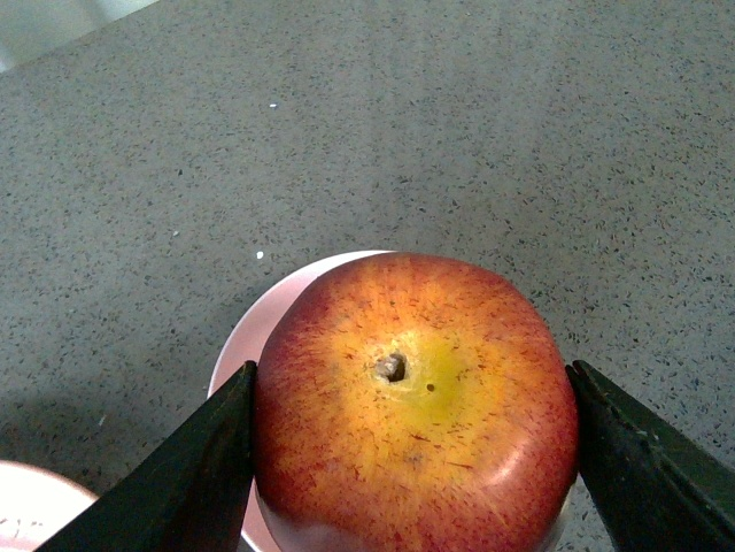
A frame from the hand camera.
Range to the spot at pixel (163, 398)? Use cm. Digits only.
20.6
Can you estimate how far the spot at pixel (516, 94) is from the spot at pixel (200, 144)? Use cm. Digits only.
20.3
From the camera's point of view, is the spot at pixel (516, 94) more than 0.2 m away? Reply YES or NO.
YES.
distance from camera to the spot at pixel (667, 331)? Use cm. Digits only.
21.1
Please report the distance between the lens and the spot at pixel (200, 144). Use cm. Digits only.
28.8
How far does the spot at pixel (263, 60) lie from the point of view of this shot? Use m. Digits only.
0.324
